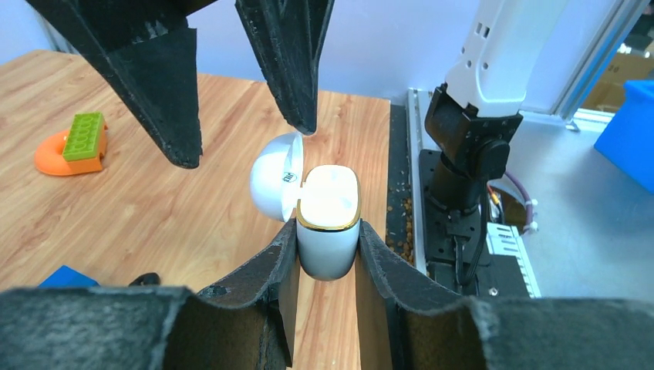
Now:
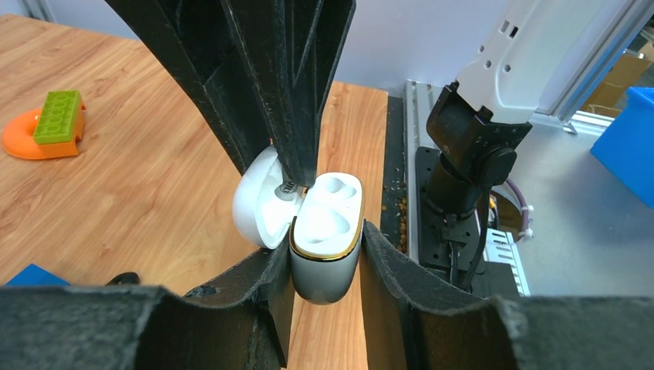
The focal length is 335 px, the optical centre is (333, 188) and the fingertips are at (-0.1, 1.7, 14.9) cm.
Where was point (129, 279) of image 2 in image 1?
[150, 279]
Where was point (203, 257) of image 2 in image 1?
[218, 258]
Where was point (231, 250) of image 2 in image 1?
[244, 250]
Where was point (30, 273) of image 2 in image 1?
[62, 274]
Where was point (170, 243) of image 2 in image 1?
[188, 246]
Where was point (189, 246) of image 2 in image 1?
[205, 248]
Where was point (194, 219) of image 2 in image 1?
[209, 223]
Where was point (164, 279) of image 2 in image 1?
[183, 279]
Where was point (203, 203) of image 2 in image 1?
[218, 209]
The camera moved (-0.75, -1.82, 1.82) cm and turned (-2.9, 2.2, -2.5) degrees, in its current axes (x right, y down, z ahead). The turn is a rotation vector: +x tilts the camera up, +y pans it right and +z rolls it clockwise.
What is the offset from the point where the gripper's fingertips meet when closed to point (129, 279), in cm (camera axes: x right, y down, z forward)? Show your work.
Match in image 1: (150, 279)
Lens distortion: small
Without the rotation = (150, 279) rotated by (2.9, -2.2, 2.5) degrees = (132, 254)
Disparity in y = 254 - 279 = -25 px
Pixels from centre = 254 - 188 = 66 px
Depth = (focal length · move down - pixels from centre · move ahead) / disparity = (335 · (-1.82) - 66 · 1.82) / (-25) = (-609.7 - 120.12) / (-25) = -729.82 / (-25) = 29.2 cm
Right of the camera ≈ -18.0 cm
Down from the camera ≈ 8.1 cm
Offset = (right, down, depth) - fingertips = (-18.0, 8.1, 29.2) - (-0.1, 1.7, 14.9) = (-17.9, 6.4, 14.3) cm
Between the fingers? no
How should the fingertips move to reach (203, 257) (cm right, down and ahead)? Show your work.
Match in image 1: (218, 258)
Lens distortion: small
Without the rotation = (218, 258) rotated by (2.9, -2.2, 2.5) degrees = (202, 236)
Disparity in y = 236 - 257 = -21 px
Pixels from centre = 236 - 188 = 48 px
Depth = (focal length · move down - pixels from centre · move ahead) / disparity = (335 · (-1.82) - 48 · 1.82) / (-21) = (-609.7 - 87.36) / (-21) = -697.06 / (-21) = 33.2 cm
Right of the camera ≈ -13.0 cm
Down from the camera ≈ 7.0 cm
Offset = (right, down, depth) - fingertips = (-13.0, 7.0, 33.2) - (-0.1, 1.7, 14.9) = (-12.9, 5.3, 18.3) cm
Between the fingers? no
